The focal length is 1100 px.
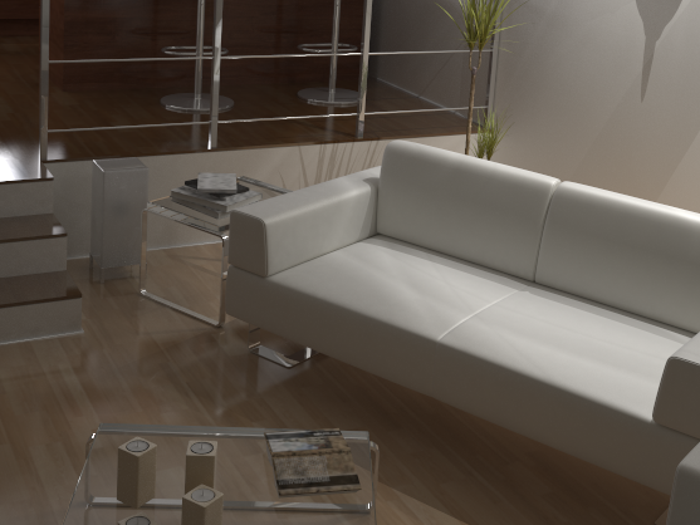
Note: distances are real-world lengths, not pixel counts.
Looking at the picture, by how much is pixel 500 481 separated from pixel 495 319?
1.57ft

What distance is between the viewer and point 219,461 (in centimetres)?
299

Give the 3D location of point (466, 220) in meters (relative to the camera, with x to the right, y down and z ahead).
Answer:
(0.42, -0.15, 3.99)

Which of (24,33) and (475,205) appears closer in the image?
(475,205)

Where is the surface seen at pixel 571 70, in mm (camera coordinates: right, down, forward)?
(1035, -886, 5053)

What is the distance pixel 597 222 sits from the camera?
370 centimetres

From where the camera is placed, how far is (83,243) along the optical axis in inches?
193

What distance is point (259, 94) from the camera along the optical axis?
6131mm

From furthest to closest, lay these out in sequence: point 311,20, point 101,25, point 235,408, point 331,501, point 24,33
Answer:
point 24,33 → point 311,20 → point 101,25 → point 235,408 → point 331,501

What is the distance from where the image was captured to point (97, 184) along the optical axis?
15.1 feet

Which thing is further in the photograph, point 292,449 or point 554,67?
point 554,67

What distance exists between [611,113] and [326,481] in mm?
2621

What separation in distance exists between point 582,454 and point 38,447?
1.61 meters

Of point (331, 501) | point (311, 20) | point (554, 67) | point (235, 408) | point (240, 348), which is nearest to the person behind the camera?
point (331, 501)

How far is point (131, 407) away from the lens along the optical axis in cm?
373

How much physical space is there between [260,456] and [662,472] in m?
1.07

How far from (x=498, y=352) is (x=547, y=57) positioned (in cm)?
228

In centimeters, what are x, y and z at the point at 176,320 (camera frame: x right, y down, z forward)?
(-67, 21, 437)

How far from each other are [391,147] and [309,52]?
8.00 feet

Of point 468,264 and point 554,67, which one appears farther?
point 554,67

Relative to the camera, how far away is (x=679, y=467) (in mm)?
2442

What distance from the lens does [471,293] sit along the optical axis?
3.73 metres

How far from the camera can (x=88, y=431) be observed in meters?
3.58
